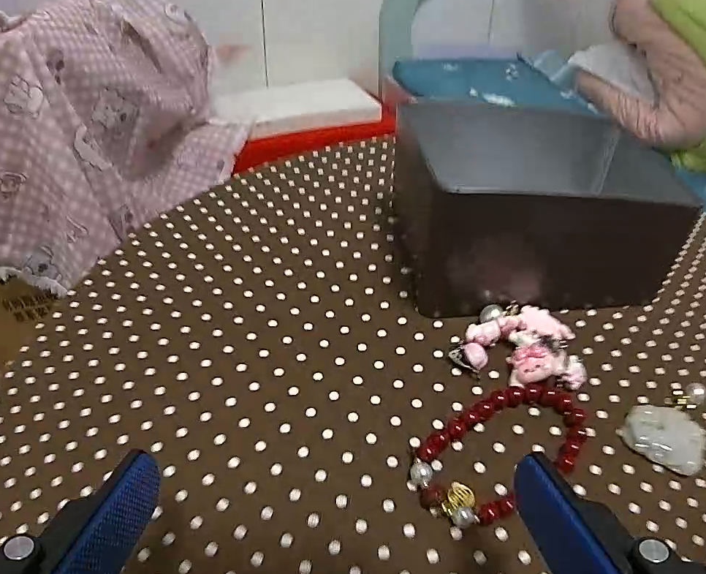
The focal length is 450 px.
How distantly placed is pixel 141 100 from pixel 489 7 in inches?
48.07

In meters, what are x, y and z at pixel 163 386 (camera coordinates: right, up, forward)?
(-0.081, -0.041, 0.176)

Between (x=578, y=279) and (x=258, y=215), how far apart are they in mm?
182

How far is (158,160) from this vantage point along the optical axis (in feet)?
3.243

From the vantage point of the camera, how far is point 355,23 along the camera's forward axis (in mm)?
1275

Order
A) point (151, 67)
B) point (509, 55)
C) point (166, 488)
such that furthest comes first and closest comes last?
point (509, 55) > point (151, 67) > point (166, 488)

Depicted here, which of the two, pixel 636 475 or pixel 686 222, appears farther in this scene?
pixel 686 222

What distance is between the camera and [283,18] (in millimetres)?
1201

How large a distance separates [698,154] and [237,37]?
1398mm

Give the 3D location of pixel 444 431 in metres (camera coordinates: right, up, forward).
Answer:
(0.034, -0.053, 0.158)

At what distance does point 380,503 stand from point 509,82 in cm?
145.4

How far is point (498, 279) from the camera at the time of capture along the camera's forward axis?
0.632 feet

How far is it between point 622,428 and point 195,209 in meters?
0.264

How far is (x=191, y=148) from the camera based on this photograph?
106.1 centimetres

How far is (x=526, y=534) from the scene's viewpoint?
13.0 centimetres

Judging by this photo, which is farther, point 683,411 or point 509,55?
point 509,55

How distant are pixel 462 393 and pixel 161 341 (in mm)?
136

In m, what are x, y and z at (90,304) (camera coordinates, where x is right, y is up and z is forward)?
(-0.140, -0.007, 0.211)

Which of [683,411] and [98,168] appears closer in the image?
[683,411]

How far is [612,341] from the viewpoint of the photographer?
0.193 metres

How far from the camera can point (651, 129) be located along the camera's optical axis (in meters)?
1.006

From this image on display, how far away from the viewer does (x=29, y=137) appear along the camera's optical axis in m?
0.520

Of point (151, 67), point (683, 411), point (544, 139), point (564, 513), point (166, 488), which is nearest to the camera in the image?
point (564, 513)
